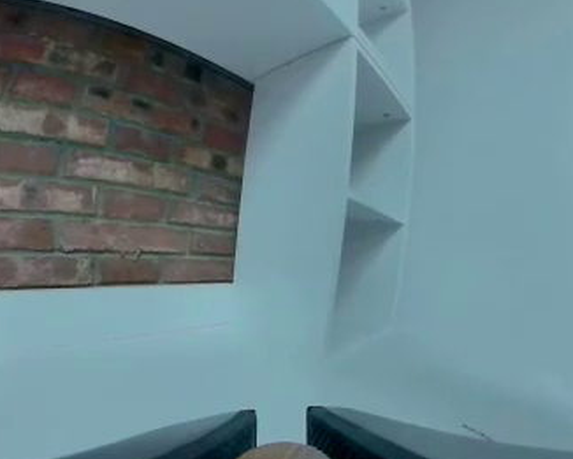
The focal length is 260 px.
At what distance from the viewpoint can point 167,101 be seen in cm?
47.8

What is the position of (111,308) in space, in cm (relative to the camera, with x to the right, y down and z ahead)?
(-26.2, 10.9, 33.7)

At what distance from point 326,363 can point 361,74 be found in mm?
488

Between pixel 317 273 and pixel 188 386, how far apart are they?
22.7 centimetres

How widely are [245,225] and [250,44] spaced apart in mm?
322

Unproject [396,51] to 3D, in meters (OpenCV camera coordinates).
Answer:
(0.276, -0.460, 0.617)

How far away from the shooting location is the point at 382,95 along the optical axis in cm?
51.4

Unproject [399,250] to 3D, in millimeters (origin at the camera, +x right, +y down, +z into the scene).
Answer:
(249, 40, 563)

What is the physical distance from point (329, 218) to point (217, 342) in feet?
0.82

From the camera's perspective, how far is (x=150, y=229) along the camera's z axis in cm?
46.1

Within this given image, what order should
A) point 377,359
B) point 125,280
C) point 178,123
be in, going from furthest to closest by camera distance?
point 178,123 > point 125,280 > point 377,359

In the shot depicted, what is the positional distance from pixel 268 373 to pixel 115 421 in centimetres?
18.2

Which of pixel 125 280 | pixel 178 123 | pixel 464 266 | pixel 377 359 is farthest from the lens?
pixel 464 266

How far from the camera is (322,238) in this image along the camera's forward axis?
0.38 m

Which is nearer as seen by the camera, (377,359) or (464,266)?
(377,359)

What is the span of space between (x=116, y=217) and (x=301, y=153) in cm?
32.8

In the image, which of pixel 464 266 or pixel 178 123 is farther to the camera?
pixel 464 266

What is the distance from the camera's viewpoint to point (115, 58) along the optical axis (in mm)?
397

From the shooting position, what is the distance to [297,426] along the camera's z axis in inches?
7.63

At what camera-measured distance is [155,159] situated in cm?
46.8

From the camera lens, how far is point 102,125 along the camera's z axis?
0.39m

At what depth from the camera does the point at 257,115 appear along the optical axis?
0.51 meters

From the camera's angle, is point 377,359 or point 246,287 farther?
point 246,287
